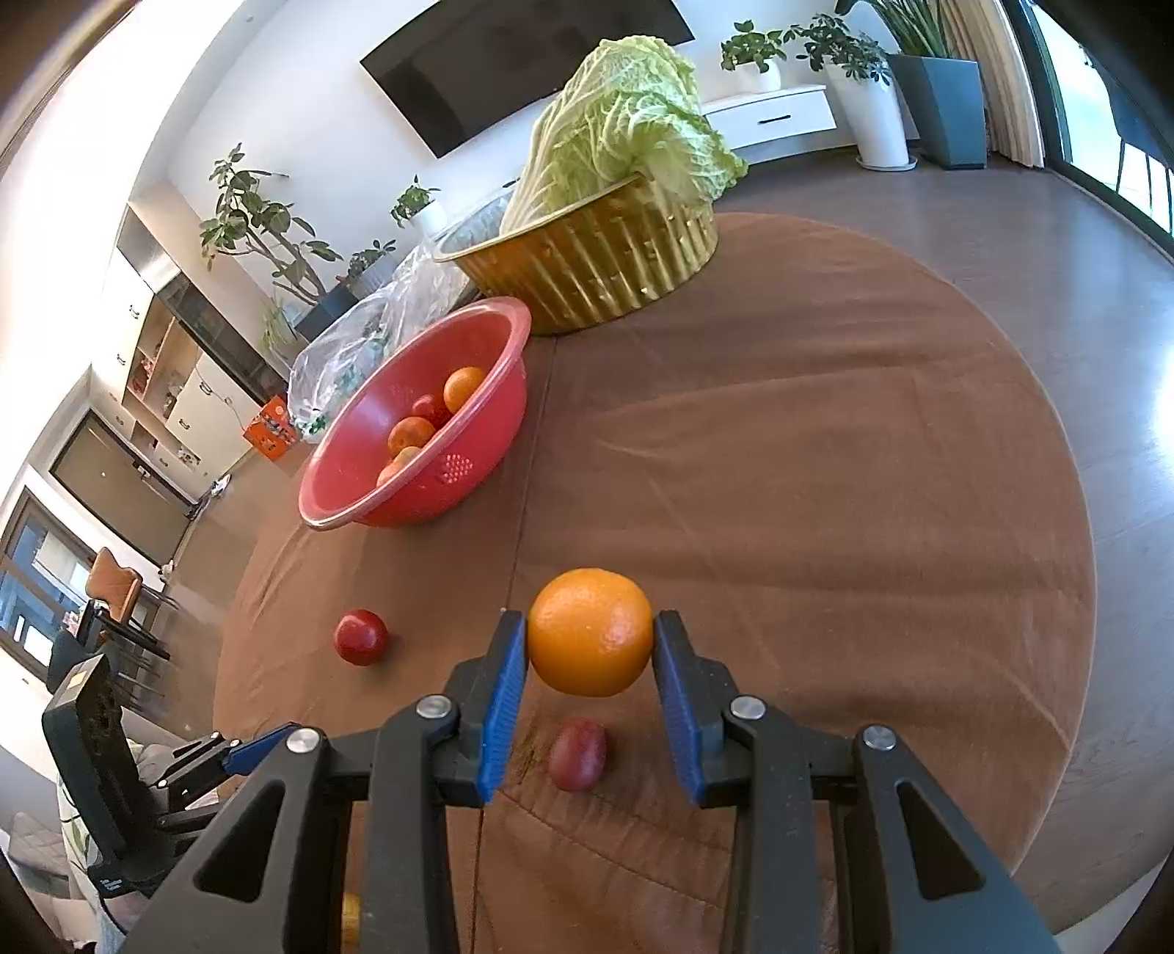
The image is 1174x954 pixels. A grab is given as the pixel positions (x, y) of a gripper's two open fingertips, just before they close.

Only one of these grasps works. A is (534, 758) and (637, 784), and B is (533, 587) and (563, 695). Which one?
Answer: A

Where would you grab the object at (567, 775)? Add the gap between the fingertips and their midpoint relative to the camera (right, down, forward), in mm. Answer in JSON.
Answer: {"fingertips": [[542, 739], [635, 778]], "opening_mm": 39, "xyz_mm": [-1, 84, 135]}

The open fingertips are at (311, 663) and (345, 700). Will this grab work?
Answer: No

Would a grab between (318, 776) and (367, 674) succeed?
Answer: No

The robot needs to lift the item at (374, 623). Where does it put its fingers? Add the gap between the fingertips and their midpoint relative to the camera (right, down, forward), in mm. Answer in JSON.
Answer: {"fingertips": [[354, 685], [391, 602]], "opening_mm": 52, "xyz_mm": [-118, 73, 217]}

